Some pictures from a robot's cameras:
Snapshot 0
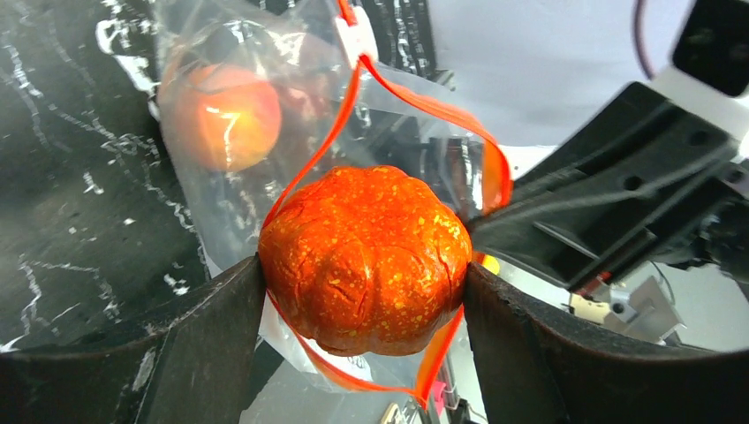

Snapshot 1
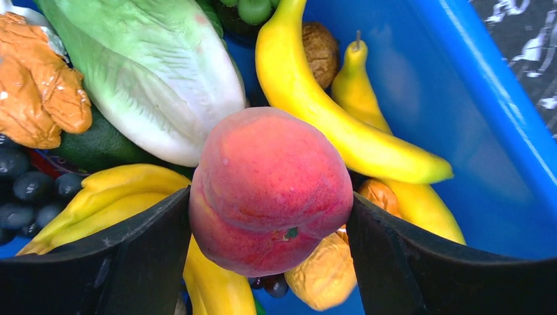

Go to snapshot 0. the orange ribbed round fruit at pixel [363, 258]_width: 6.9cm
